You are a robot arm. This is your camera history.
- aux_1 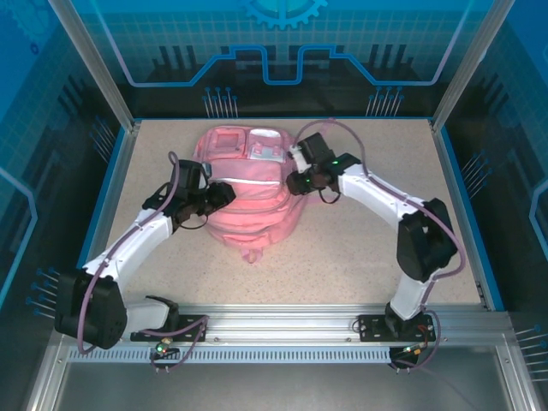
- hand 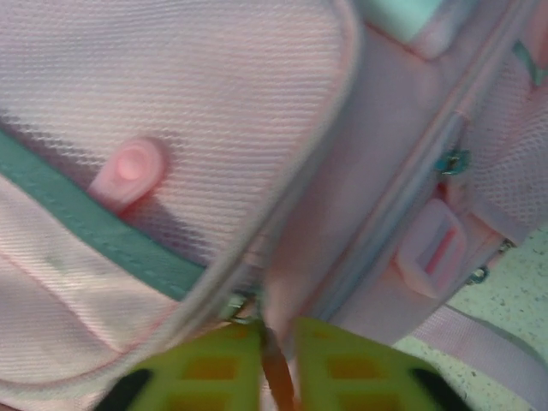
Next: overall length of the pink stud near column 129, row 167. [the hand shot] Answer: around 2.0cm
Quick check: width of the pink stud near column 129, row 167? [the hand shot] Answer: Something like 1.4cm.
